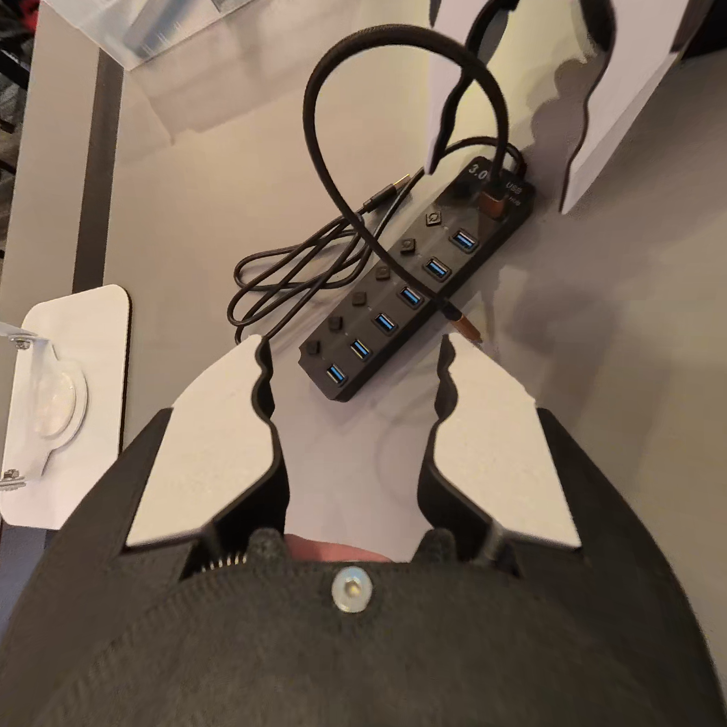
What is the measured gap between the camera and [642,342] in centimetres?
17.9

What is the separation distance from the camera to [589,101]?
0.14m

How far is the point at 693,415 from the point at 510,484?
16.5 cm

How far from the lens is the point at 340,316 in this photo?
0.21 metres

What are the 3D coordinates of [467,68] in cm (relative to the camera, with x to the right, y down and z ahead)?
(3.4, -9.8, 10.9)

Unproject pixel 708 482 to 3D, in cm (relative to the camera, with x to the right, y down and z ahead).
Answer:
(16.5, 5.7, 16.2)

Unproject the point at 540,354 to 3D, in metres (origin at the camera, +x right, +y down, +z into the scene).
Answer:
(0.102, -0.005, 0.193)

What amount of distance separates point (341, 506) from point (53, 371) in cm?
32.2

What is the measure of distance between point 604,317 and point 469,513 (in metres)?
0.17

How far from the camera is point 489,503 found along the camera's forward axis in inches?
2.58

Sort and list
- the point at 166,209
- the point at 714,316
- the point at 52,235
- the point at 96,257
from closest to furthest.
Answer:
the point at 714,316, the point at 166,209, the point at 96,257, the point at 52,235

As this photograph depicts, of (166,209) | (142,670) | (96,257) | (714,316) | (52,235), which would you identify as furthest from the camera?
(52,235)

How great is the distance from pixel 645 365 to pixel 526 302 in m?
0.07

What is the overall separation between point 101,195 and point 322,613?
46.3 centimetres

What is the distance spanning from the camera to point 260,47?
0.989 feet

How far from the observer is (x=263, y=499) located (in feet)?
0.23

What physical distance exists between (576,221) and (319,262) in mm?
168

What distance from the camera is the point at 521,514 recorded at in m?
0.06

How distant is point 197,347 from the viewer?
27.4 centimetres

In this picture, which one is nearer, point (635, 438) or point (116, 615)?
point (116, 615)

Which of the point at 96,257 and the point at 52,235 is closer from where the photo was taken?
the point at 96,257

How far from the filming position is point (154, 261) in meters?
0.30

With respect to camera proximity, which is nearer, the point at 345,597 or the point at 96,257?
the point at 345,597
